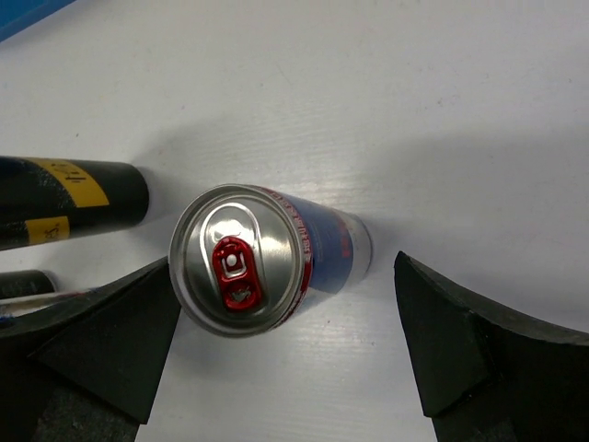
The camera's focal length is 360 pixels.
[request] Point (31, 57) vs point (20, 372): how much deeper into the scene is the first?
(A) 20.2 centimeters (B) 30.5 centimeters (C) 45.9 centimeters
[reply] B
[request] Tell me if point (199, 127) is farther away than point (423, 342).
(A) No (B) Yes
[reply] B
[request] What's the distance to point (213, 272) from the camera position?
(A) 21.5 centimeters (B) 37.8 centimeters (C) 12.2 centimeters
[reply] C
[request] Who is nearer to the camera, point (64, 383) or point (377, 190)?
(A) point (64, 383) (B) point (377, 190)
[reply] A
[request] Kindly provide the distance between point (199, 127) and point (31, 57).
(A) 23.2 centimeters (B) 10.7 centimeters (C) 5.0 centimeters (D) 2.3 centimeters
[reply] A
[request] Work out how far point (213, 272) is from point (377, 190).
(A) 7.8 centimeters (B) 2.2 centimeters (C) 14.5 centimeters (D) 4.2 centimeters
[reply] C
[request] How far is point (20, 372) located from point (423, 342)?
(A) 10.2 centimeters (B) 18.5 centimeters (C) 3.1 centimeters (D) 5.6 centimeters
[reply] A
